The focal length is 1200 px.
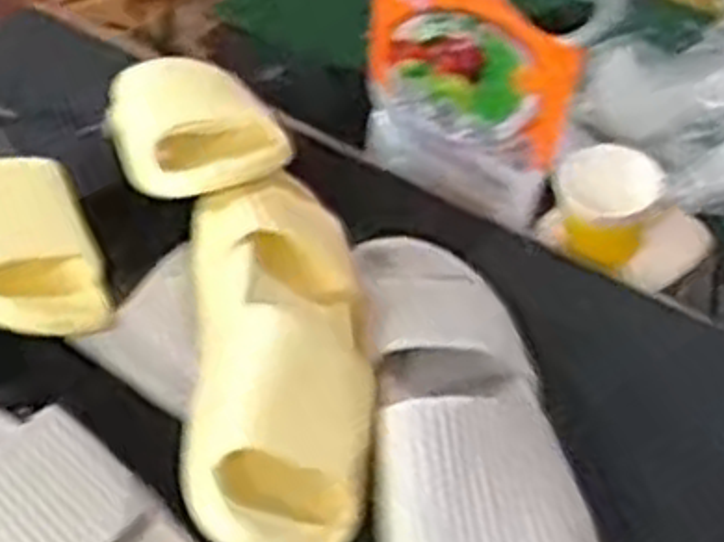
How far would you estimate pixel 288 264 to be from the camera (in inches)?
30.14

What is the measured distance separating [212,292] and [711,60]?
76.0 centimetres

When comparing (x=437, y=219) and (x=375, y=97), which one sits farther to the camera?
(x=375, y=97)

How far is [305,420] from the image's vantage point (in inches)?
25.07

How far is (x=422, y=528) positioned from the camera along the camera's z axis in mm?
623

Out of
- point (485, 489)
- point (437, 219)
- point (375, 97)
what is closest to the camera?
point (485, 489)

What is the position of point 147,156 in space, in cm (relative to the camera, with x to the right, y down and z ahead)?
(-14.6, -7.8, 81.4)

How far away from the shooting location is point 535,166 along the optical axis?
92.5 cm

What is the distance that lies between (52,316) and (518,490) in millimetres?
300

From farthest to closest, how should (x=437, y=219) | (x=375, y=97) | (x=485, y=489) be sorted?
(x=375, y=97), (x=437, y=219), (x=485, y=489)

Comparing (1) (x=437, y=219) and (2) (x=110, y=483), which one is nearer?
(2) (x=110, y=483)

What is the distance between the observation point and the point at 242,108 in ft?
2.66

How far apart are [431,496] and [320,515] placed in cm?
6.0

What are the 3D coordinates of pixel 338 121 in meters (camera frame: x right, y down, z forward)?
(-0.021, -0.134, 1.085)

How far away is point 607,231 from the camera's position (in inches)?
36.75

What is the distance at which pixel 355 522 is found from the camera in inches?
25.47

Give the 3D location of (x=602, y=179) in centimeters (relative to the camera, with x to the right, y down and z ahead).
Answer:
(19.2, -7.4, 97.8)

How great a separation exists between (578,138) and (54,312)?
574mm

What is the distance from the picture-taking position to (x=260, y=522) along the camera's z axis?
620 millimetres

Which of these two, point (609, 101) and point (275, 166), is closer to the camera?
point (275, 166)

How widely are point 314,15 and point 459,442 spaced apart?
68.6cm

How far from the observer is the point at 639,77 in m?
1.12

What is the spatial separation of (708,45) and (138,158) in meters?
0.73
